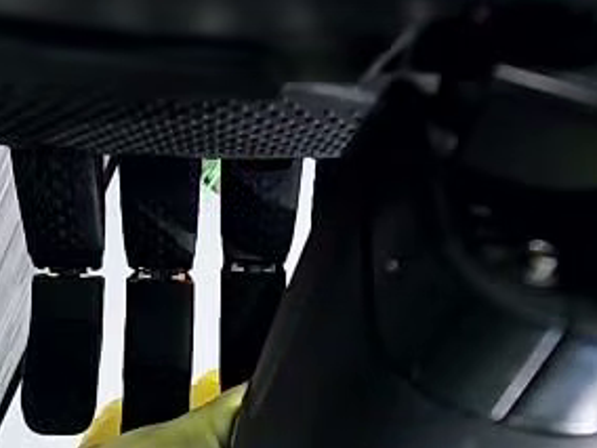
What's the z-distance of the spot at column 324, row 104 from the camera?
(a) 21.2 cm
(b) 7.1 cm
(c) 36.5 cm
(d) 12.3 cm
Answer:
(b)
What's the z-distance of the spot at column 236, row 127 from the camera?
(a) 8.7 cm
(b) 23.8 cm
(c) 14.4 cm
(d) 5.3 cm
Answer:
(a)
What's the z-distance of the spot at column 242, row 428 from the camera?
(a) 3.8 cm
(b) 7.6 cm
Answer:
(b)
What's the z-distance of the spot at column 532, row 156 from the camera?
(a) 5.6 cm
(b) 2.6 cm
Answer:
(a)
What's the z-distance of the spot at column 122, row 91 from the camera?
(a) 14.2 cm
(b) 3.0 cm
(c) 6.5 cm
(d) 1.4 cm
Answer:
(c)
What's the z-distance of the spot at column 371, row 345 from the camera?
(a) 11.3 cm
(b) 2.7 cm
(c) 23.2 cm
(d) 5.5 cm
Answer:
(d)
